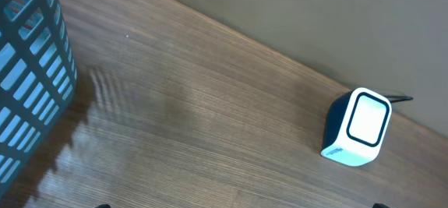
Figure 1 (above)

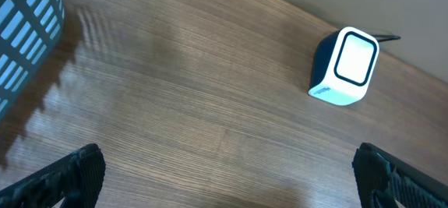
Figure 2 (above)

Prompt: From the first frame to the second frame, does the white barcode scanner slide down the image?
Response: no

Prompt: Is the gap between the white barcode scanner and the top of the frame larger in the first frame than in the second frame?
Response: yes

